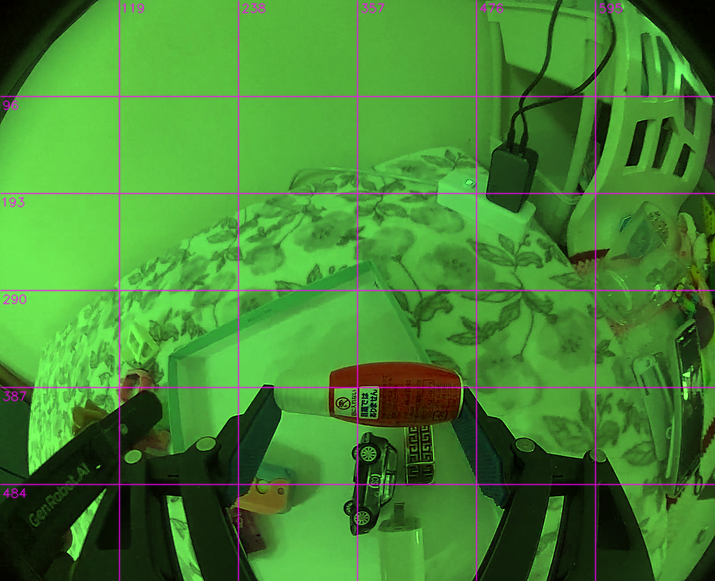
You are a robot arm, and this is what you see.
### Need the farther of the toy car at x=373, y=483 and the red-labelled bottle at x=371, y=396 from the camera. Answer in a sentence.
Comparing the red-labelled bottle at x=371, y=396 and the toy car at x=373, y=483, the more distant object is the toy car.

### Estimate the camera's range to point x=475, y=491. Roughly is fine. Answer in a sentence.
The camera is separated from point x=475, y=491 by 15 centimetres.

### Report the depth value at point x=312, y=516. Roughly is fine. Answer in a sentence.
Along the camera's viewing axis, point x=312, y=516 is 17 centimetres out.

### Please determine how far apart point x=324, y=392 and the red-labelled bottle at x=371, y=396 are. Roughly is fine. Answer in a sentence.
The direct distance between point x=324, y=392 and the red-labelled bottle at x=371, y=396 works out to 2 centimetres.

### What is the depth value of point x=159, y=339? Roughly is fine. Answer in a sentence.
The distance between the lens and point x=159, y=339 is 29 centimetres.

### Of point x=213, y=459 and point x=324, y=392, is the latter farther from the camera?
yes

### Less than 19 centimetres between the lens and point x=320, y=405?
yes

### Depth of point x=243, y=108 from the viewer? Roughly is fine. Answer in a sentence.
From the viewpoint of this photo, point x=243, y=108 is 28 centimetres away.

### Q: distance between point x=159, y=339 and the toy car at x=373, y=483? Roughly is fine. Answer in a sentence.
The estimated distance from the toy car at x=373, y=483 to point x=159, y=339 is 31 centimetres.

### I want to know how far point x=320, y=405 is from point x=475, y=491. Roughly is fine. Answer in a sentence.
Measured point to point, point x=320, y=405 and point x=475, y=491 are 14 centimetres apart.

